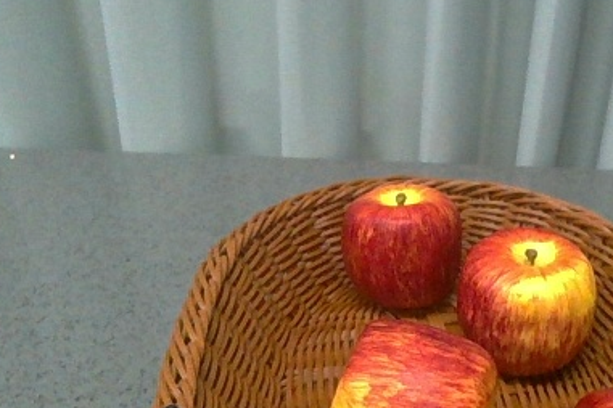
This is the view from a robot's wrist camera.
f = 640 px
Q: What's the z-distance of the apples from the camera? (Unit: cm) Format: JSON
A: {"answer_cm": 29.8}
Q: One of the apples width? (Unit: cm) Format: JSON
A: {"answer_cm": 6.7}
